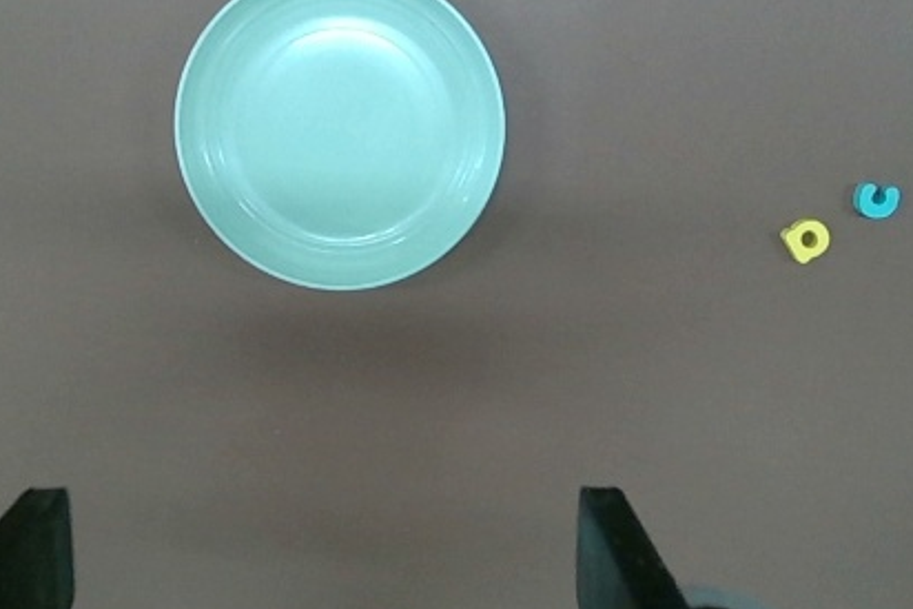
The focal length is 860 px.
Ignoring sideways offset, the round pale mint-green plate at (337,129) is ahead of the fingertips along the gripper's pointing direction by 375 mm.
